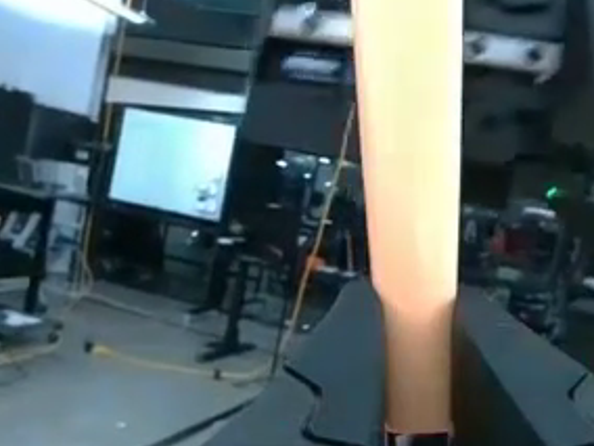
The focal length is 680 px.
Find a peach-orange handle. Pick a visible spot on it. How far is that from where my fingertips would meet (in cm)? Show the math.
Where the fingertips would meet: pixel (416, 320), depth ≈ 11.0 cm
Peach-orange handle: pixel (408, 91), depth ≈ 9.6 cm
Ahead = object depth - fingertip depth = 9.6 - 11.0 = -1.4 cm
Right of the fingertips ≈ -0.2 cm
Down from the fingertips ≈ -3.5 cm
Total distance = √(ahead² + right² + down²) = √((-1.4)² + (-0.2)² + (-3.5)²) = 3.8 cm
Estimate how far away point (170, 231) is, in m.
5.577
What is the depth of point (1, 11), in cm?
465.1
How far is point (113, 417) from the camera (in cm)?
331.9
